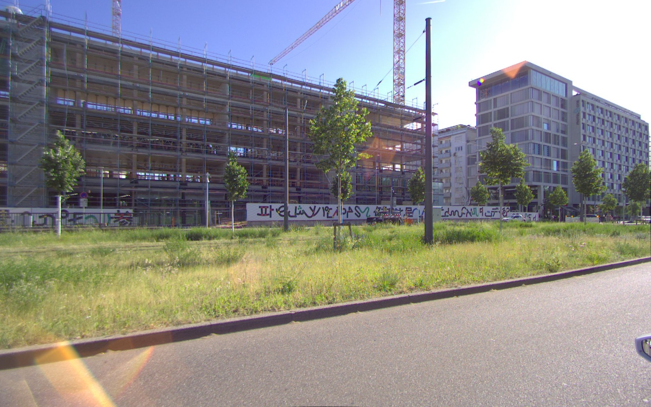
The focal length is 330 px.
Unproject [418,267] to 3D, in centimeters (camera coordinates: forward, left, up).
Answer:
(721, -197, -128)

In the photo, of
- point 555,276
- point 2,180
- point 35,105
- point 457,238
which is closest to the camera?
point 555,276

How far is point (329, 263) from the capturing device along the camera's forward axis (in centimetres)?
834

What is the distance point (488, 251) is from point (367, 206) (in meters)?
39.2

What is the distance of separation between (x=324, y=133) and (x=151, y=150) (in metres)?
34.0

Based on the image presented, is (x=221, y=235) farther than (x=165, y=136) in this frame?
No

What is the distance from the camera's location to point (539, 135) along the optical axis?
7939 centimetres

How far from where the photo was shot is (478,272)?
6997 mm

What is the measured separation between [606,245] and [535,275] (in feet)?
22.9

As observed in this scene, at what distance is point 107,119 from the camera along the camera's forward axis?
40157mm

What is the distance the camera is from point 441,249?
10017 mm

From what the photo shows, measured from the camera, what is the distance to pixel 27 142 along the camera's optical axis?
34369 millimetres

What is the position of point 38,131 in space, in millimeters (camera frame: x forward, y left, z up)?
(34806, 30192, 7448)

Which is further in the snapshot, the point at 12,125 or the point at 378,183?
the point at 378,183

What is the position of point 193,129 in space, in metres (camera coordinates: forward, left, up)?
(41.05, 16.60, 9.07)

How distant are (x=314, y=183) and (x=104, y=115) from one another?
30.4m

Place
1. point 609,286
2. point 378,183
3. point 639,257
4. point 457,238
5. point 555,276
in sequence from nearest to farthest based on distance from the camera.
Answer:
1. point 609,286
2. point 555,276
3. point 639,257
4. point 457,238
5. point 378,183

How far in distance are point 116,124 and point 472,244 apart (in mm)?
39037

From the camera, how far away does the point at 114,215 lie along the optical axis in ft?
114

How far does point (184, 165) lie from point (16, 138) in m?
17.6

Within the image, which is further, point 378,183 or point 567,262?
point 378,183

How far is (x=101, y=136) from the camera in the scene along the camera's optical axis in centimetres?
3788

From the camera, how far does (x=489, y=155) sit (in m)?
17.1
